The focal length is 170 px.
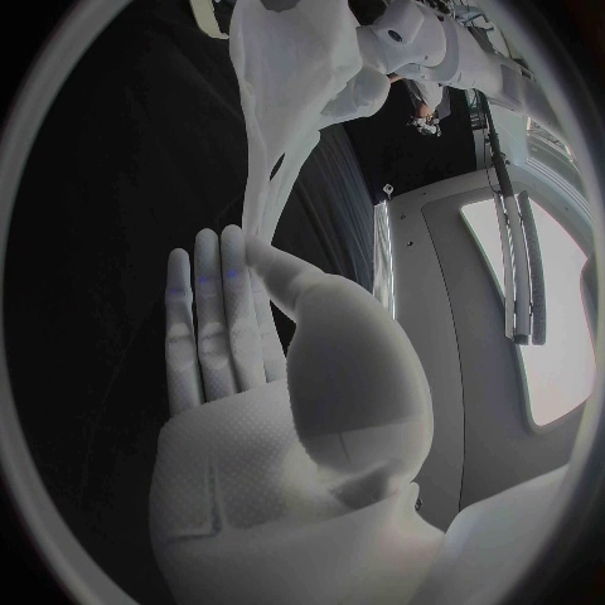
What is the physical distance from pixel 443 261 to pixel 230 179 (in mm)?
1854

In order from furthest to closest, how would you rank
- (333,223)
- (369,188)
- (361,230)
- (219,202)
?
(369,188) > (361,230) > (333,223) > (219,202)

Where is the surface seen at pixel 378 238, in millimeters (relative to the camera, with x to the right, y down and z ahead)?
(1064, -660, 2036)

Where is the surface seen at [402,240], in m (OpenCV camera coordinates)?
(1.275, -0.598, 1.791)

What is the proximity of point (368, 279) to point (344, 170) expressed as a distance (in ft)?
2.939

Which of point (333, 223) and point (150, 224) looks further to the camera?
point (333, 223)

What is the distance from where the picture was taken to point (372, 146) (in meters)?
1.928

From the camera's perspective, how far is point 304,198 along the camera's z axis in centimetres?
80.1

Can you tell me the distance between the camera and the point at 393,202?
7.400 ft

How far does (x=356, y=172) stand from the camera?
183.9 centimetres

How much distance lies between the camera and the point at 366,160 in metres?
2.097

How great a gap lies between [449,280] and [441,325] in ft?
1.295

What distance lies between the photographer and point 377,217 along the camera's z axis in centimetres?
226.9

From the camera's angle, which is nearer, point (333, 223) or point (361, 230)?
point (333, 223)

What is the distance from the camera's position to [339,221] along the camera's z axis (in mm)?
1147

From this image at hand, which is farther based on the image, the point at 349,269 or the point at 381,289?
the point at 381,289

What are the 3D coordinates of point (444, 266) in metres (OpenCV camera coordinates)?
(1.417, -0.270, 1.274)

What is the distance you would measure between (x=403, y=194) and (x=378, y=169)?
52.0 centimetres

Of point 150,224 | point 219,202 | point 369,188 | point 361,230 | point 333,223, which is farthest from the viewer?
point 369,188

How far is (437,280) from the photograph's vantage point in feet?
4.167

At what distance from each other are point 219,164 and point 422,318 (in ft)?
5.247

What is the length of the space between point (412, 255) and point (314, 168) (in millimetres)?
1362

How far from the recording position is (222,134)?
1.407 ft
